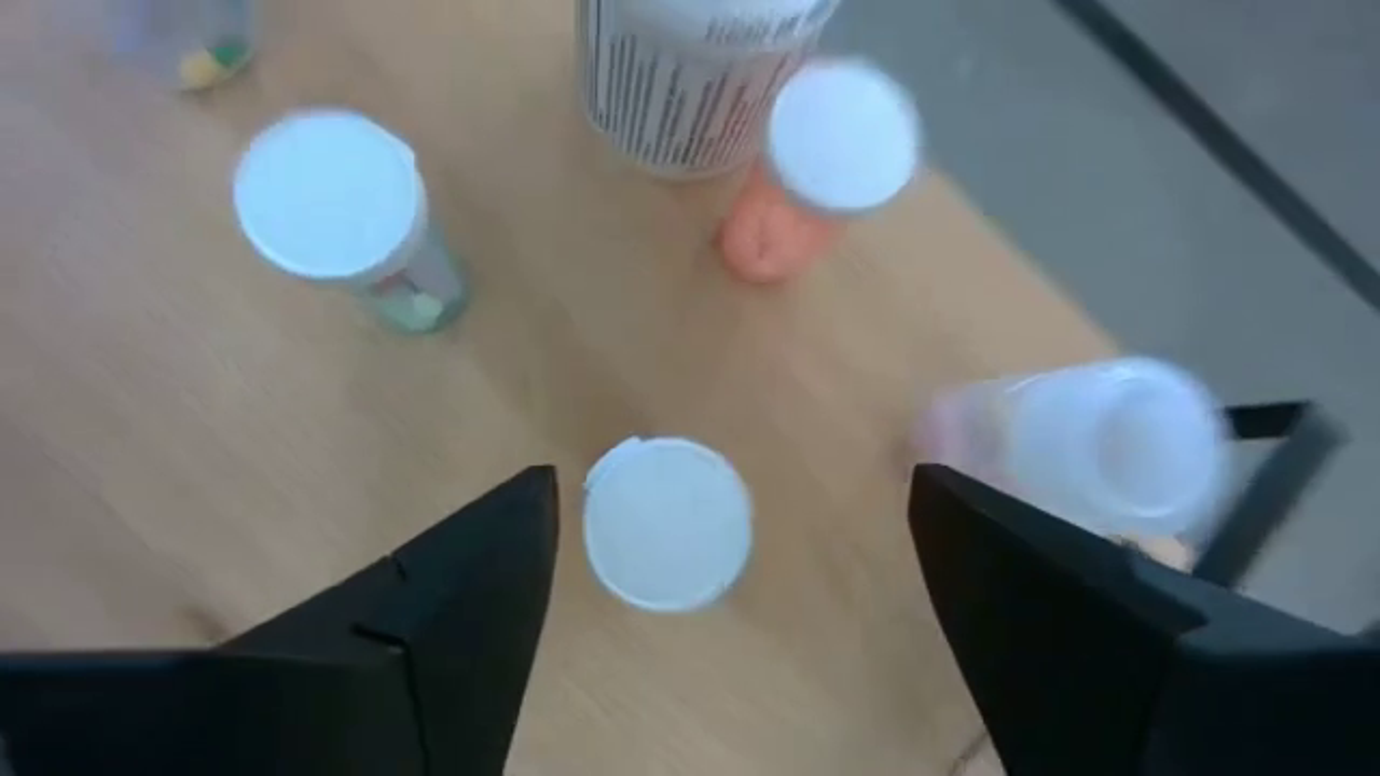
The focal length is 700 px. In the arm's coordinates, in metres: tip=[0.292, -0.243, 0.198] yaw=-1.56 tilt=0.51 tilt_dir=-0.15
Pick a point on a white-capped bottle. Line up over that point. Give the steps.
White-capped bottle: pixel (667, 520)
Where the gripper would land: (751, 503)
Offset right in the image ≈ -0.013 m
Offset up in the image ≈ -0.003 m
Image right, in the arm's axes = (cos(yaw), sin(yaw)) = (cos(-1.56), sin(-1.56)) = (0.011, -1.000)
Image up, in the arm's axes = (-sin(yaw), cos(yaw)) = (1.000, 0.011)
Move = offset right × image right + offset up × image up = -0.013 × (0.011, -1.000) + (-0.003) × (1.000, 0.011) = (-0.003, 0.013) m
Goal = tip + move = (0.292, -0.243) + (-0.003, 0.013) = (0.289, -0.230) m
Length of the move = √((-0.003)² + 0.013²) = 0.013 m
Already lined up (within 0.02 m)? 0.013 < 0.02, so yes
